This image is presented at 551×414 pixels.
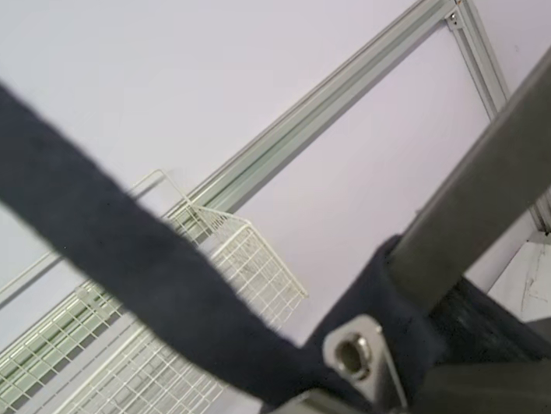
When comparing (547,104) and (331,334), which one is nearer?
(547,104)

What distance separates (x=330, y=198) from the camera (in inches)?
25.88

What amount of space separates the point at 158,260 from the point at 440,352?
0.05 metres

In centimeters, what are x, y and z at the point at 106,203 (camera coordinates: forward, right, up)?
(7.1, -1.8, 0.0)

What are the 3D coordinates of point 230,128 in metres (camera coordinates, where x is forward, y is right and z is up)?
(0.600, -0.039, 0.076)

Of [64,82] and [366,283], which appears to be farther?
[64,82]

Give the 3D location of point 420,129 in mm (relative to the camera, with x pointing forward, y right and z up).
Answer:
(713, 201, 102)

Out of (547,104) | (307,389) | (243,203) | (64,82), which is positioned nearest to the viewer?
(547,104)

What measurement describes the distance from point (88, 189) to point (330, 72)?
0.60m

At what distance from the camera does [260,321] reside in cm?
7.9

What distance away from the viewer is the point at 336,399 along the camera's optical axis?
83 millimetres

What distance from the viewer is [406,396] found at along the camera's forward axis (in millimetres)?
86

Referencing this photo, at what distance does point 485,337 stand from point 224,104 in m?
0.53

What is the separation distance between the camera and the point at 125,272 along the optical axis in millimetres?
73

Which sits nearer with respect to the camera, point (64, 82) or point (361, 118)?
point (64, 82)

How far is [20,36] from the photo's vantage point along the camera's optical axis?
0.52 meters

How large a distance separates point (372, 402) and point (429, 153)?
26.68 inches

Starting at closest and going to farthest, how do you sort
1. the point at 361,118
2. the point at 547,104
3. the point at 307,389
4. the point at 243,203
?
the point at 547,104 < the point at 307,389 < the point at 243,203 < the point at 361,118

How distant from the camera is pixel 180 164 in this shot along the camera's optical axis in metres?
0.58

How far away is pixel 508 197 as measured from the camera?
0.07m

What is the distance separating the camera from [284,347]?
81 mm

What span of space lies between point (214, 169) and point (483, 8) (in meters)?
0.42
